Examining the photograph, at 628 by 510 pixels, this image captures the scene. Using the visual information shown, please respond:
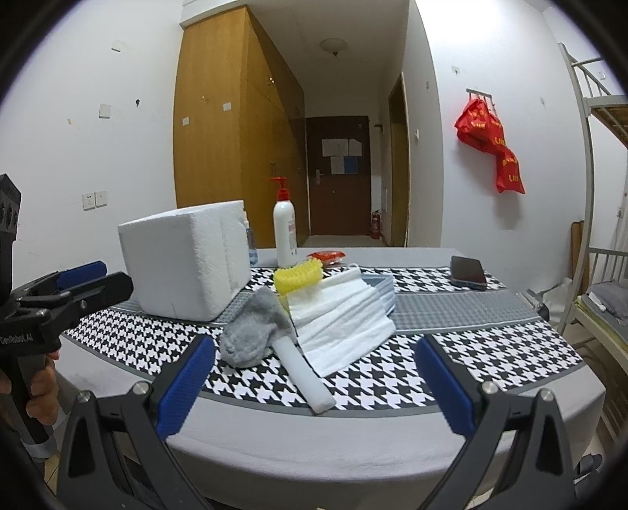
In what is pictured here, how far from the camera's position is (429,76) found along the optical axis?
1060 millimetres

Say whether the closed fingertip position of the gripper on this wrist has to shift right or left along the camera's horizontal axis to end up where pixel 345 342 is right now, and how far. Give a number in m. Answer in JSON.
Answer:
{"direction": "right", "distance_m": 0.034}

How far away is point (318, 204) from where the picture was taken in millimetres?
3963

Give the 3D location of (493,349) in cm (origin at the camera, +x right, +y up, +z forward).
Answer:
(22.2, -10.3, 22.5)

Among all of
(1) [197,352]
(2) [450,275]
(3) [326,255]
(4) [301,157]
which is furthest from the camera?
(4) [301,157]

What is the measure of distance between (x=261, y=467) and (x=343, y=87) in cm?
439.3

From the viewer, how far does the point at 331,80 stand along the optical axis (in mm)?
2907

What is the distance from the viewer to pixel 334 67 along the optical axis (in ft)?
7.979

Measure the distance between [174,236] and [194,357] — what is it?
0.249 m

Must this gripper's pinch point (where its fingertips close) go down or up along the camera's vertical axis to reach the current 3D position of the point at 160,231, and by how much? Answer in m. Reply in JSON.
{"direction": "up", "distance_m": 0.086}

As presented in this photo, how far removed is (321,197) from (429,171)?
262.4 cm

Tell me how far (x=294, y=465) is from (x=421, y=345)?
0.433ft

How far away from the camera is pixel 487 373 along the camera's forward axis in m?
0.192

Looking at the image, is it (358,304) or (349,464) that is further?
(358,304)

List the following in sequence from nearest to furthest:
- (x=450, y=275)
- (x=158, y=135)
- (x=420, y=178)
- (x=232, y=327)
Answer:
(x=232, y=327) < (x=450, y=275) < (x=158, y=135) < (x=420, y=178)

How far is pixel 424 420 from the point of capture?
0.160 meters

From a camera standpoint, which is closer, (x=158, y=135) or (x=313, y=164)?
(x=158, y=135)

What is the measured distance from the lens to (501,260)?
128.2 centimetres

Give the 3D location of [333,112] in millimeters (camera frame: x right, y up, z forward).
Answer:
(313, 2549, 3383)

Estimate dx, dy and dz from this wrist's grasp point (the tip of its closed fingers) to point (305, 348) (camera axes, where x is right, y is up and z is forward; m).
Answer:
(-0.011, -0.056, 0.132)

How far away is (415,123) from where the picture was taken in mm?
1585

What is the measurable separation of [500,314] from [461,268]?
0.171 m

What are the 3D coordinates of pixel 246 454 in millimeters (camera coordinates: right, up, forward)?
(-53, -147, 140)

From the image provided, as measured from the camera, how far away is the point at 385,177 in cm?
324.3

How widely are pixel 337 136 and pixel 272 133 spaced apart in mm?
1923

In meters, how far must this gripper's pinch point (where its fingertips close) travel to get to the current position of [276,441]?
0.112

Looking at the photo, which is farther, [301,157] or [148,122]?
[301,157]
